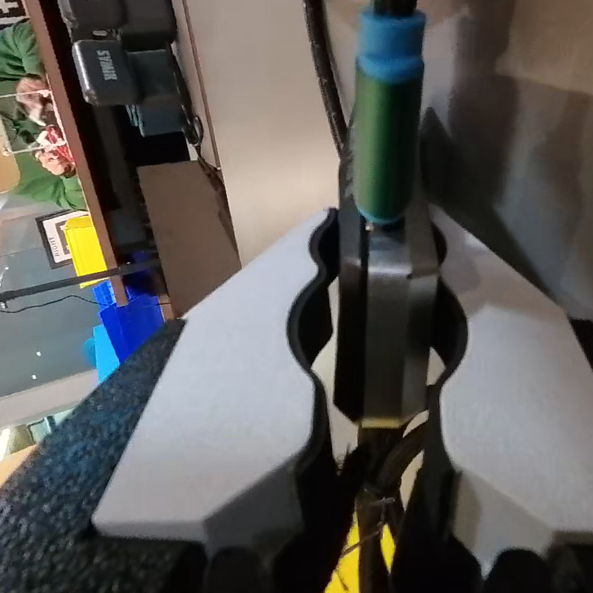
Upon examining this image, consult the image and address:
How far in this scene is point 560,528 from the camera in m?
0.061

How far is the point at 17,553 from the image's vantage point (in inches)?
2.65

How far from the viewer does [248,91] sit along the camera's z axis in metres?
0.334

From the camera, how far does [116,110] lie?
1661 millimetres

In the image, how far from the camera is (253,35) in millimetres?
295

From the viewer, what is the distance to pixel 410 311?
9.4 cm

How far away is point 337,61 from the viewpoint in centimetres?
20.4
